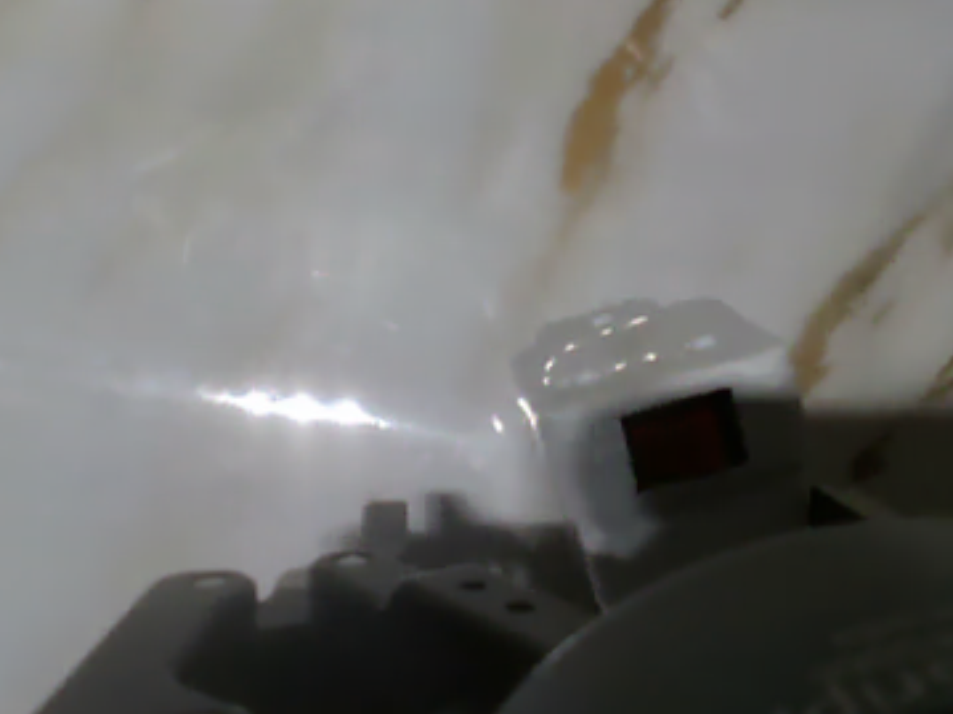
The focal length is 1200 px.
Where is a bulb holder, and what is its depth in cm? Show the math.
Position in the image: (662, 426)
Edge pixels: (554, 474), (793, 379)
Apparent size = sqrt((793 - 554)**2 + (474 - 379)**2) = 257 px
Actual size ~ 4.3 cm
Distance = focal length * actual size / apparent size = 1200 * 4.3 / 257 = 20.1 cm
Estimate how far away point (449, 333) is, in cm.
27.5
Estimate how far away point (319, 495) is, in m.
0.270
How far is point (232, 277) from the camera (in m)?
0.279
